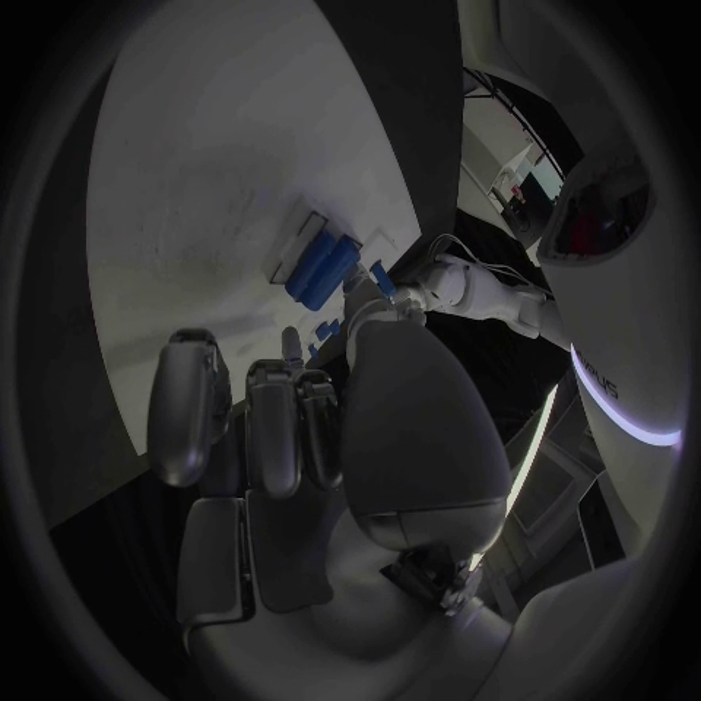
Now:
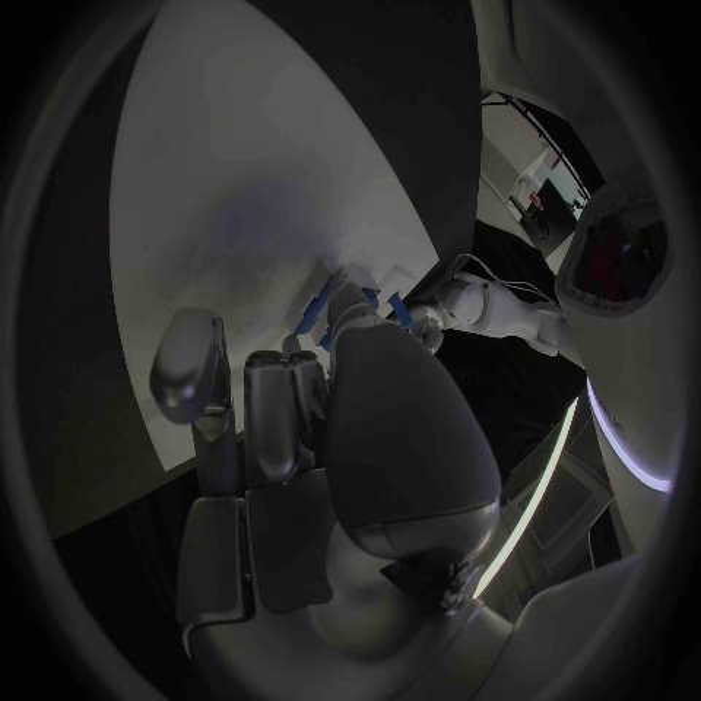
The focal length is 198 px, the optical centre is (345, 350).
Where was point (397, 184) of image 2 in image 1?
[381, 132]
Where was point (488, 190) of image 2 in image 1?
[470, 181]
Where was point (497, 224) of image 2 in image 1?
[478, 214]
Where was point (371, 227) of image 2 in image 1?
[355, 173]
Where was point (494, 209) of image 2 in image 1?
[475, 199]
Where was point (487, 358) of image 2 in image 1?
[468, 344]
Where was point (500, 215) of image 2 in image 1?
[481, 205]
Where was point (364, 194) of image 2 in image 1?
[348, 134]
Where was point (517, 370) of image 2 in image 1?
[498, 355]
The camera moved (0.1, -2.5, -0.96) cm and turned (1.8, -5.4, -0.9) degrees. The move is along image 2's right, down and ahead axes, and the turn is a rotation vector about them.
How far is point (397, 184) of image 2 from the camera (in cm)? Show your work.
Match in image 1: (381, 132)
Lens distortion: too large to triangulate
Depth ≈ 10.8 cm
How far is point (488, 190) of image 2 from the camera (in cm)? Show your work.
Match in image 1: (470, 181)
Lens distortion: too large to triangulate
Depth ≈ 102.5 cm
